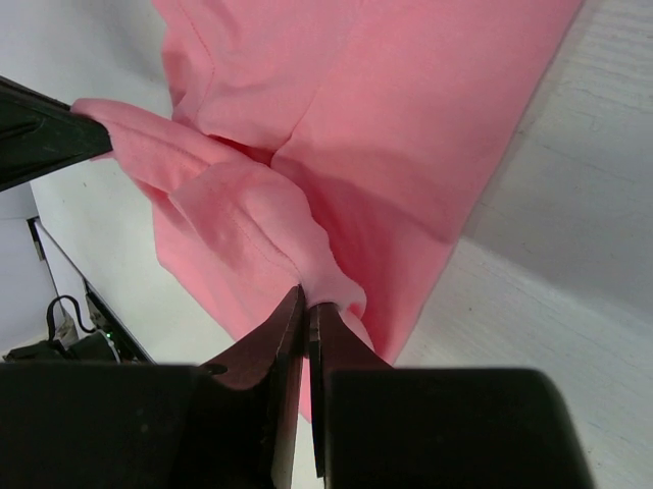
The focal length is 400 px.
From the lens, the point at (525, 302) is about 15.8 centimeters away.
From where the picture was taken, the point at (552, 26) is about 11.8 centimeters away.
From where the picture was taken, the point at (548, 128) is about 13.1 centimeters away.
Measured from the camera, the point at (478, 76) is 13.5 centimeters away.
